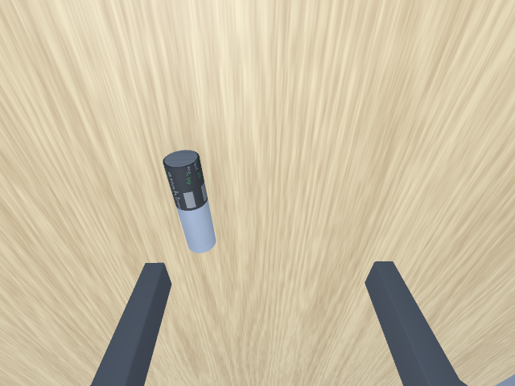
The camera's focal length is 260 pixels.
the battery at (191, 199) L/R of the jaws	left
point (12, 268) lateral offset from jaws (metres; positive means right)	-0.15
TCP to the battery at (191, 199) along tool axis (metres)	0.02
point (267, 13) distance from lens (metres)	0.08
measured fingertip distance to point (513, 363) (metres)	0.35
